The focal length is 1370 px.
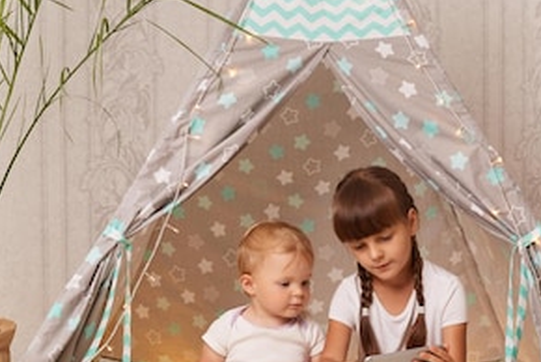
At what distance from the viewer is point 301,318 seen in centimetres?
310

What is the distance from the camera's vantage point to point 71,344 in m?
2.99

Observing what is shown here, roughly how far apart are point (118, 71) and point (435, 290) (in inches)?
63.5

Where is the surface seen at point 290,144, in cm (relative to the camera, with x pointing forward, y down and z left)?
(365, -10, -5)

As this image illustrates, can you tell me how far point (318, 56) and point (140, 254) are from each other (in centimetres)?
65

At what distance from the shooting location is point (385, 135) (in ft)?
9.95

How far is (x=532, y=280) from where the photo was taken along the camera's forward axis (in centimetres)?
293

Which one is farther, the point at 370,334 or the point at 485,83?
the point at 485,83

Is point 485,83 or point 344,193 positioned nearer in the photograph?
point 344,193

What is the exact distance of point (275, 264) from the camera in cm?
302

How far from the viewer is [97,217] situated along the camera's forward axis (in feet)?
13.7

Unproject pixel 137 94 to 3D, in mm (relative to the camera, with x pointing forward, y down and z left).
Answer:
(4247, -268, 412)

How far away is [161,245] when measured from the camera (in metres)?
3.66

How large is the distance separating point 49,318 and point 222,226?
81cm

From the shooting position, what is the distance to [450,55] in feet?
13.7

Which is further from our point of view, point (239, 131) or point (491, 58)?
point (491, 58)

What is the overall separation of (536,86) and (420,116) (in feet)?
3.62

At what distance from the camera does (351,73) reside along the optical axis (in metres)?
3.02

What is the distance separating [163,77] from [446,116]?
1.50 meters

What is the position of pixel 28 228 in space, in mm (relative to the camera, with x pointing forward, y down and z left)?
(4108, 141, 718)

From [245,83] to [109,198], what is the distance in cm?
130
